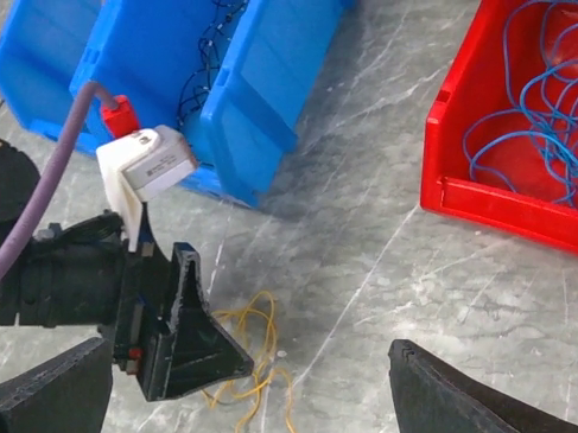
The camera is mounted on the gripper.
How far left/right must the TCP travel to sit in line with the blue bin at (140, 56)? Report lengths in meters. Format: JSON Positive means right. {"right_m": -0.106}
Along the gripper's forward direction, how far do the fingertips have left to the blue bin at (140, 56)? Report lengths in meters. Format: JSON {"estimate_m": 0.359}
